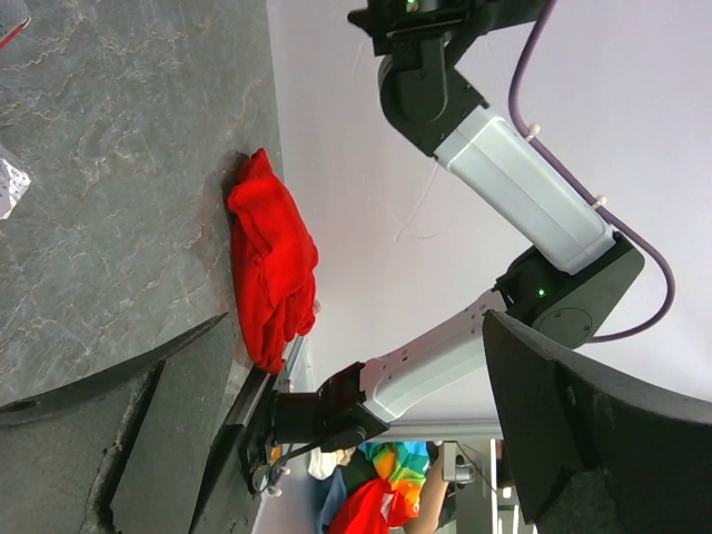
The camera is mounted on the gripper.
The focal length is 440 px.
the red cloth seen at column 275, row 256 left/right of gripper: left
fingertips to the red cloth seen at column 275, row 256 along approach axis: 9.1 inches
